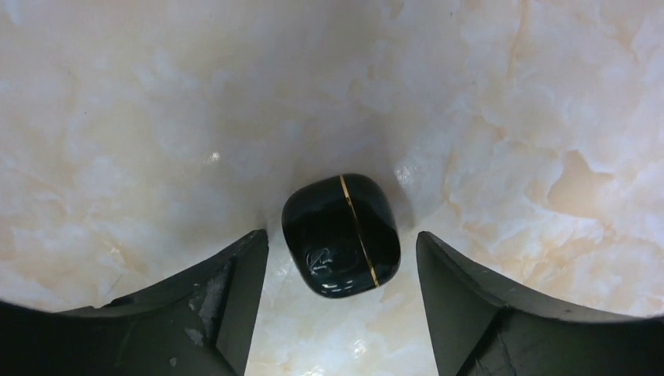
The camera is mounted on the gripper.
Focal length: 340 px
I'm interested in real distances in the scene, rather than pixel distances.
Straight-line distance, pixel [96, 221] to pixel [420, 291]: 134 millimeters.
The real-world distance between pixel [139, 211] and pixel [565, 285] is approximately 219 millimeters.
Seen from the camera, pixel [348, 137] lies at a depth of 138 millimeters.
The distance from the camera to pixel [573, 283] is 187 millimeters.
